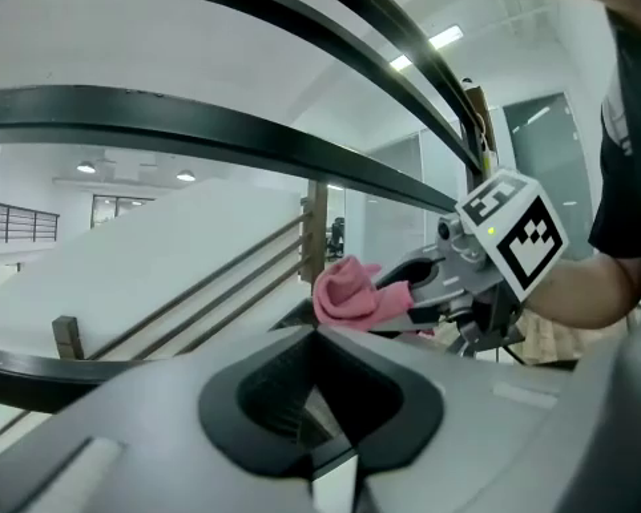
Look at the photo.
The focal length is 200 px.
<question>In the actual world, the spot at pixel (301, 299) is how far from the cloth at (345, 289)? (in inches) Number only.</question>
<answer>62.0</answer>
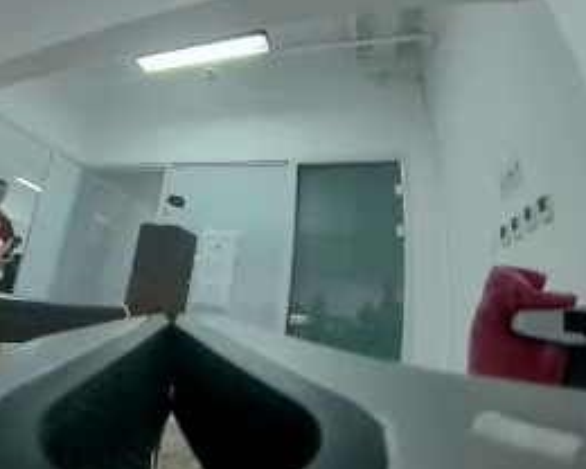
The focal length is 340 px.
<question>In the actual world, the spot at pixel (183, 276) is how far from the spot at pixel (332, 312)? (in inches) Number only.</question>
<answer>72.0</answer>
